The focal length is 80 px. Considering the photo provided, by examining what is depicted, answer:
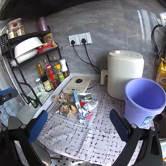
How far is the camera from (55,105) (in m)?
0.47

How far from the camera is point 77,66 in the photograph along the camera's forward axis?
2.201 ft

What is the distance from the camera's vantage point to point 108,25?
0.40m

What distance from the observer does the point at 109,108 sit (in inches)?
15.37

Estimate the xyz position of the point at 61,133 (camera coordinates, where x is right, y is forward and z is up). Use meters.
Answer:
(-0.097, 0.304, -0.234)

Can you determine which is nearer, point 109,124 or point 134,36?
point 109,124

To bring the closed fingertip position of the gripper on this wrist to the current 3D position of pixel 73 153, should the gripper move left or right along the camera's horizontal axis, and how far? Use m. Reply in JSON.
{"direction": "left", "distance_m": 0.027}

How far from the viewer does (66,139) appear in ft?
0.91

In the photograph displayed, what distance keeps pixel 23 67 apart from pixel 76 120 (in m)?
0.54

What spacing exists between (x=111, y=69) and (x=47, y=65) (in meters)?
0.43

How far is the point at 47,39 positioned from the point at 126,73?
0.66 m

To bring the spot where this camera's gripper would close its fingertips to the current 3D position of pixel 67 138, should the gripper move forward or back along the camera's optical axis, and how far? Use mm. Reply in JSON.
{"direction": "forward", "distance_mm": 153}

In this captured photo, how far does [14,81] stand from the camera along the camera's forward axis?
41.2 centimetres

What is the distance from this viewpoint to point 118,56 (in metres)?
0.32

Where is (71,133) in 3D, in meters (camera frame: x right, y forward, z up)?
(-0.050, 0.301, -0.227)

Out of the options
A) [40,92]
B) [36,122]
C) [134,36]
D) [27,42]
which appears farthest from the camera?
[40,92]

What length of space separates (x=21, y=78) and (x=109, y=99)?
0.64 m

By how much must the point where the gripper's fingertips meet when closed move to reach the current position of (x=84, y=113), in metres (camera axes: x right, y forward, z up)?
(0.013, 0.212, -0.091)

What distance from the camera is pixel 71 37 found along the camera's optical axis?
0.53m

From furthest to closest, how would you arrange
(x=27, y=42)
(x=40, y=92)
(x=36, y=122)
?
1. (x=40, y=92)
2. (x=27, y=42)
3. (x=36, y=122)

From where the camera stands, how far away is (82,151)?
0.725 feet

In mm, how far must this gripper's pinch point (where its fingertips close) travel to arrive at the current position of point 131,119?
257

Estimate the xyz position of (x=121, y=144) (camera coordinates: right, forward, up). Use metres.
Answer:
(0.160, 0.214, -0.244)

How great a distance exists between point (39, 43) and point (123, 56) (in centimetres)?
45.0

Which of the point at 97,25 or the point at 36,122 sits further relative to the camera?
the point at 97,25

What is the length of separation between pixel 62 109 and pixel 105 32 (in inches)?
21.87

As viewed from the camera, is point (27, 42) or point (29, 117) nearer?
point (27, 42)
